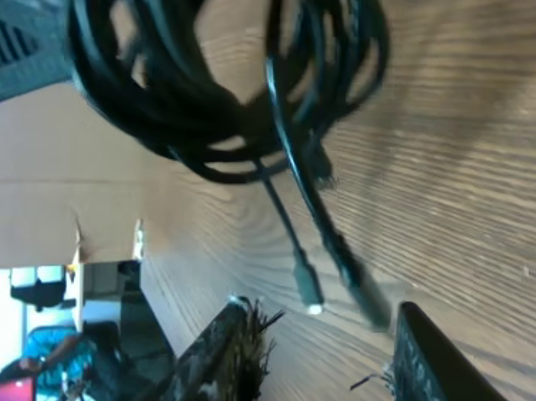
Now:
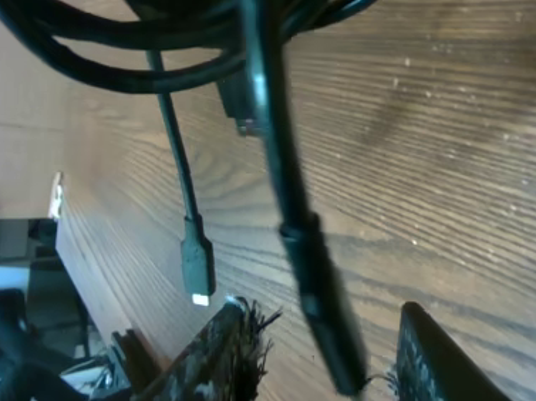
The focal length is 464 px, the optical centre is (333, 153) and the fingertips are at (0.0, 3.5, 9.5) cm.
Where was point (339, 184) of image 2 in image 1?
[355, 234]
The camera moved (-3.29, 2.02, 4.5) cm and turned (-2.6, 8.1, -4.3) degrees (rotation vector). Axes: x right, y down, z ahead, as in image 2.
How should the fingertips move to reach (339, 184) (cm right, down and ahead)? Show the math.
Match in image 1: (355, 234)
Lens distortion: small
With the camera's turn undone = (355, 234) rotated by (2.6, -8.1, 4.3) degrees = (284, 212)
Disparity in x = 284 - 339 = -55 px
Pixels from centre = 284 - 333 = -49 px
Depth = (focal length * move right - pixels from centre * move ahead) / disparity = (464 * (-3.29) - (-49) * 4.5) / (-55) = (-1526.56 - (-220.5)) / (-55) = -1306.06 / (-55) = 23.7 cm
Right of the camera = (x - centre x) * depth / focal length = (339 - 333) * 23.7 / 464 = 0.3 cm
Down from the camera = (y - centre y) * depth / focal length = (184 - 153) * 23.7 / 464 = 1.6 cm
Offset = (right, down, depth) - fingertips = (0.3, 1.6, 23.7) - (0.0, 3.5, 9.5) = (0.3, -1.9, 14.2) cm
If I closed now, would that point be between the fingertips? no
